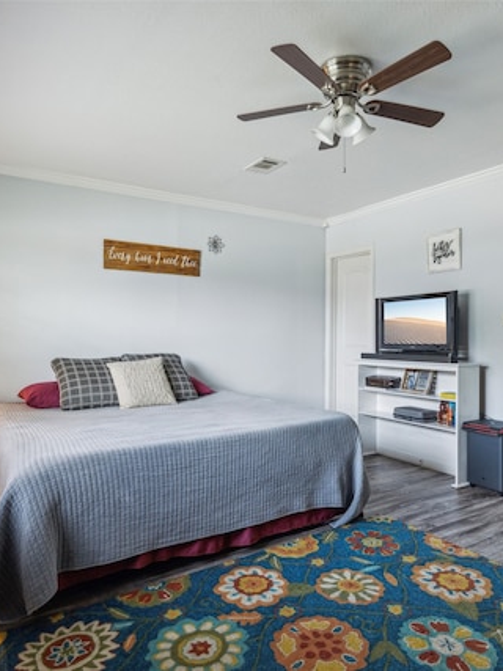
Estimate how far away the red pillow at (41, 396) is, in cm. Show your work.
Edge pixels: (17, 396), (59, 393)
True span: about 30.3 cm
Span in the image = sqrt((59 - 17)^2 + (396 - 393)^2) = 42 px
Focal length: about 490 px
Distance = focal length * true span / span in the image = 490 * 30.3 / 42 = 353.5 cm
